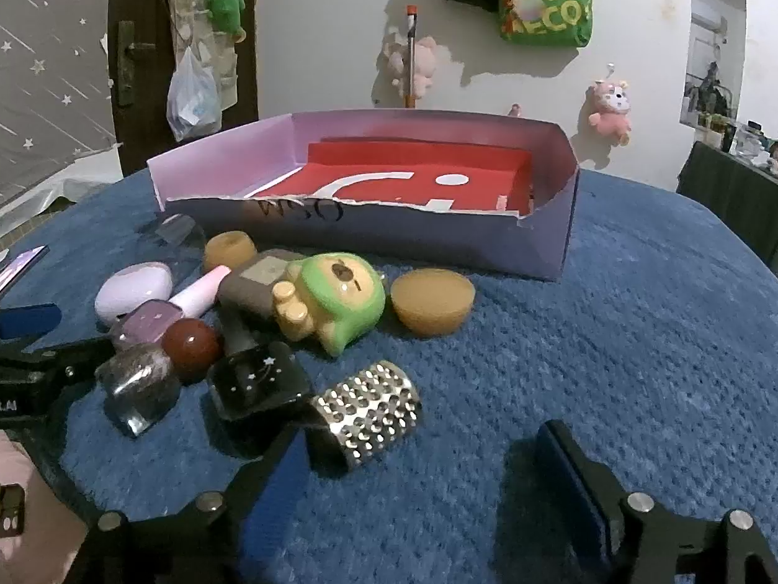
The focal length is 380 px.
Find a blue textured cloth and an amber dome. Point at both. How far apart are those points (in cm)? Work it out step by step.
Blue textured cloth: pixel (702, 368), depth ≈ 15.0 cm
Amber dome: pixel (432, 303), depth ≈ 16.2 cm
Difference across the image ≈ 13.7 cm
Depth difference = 16.2 - 15.0 = 1.2 cm
Straight-line distance = √(difference across the image² + depth difference²) = √(13.7² + 1.2²) = 13.8 cm
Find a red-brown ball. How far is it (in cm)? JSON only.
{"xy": [192, 346], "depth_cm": 13.4}
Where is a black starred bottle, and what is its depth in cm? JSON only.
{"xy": [259, 387], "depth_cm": 11.6}
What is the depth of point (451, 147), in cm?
36.9
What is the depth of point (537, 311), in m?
0.18
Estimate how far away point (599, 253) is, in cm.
24.3
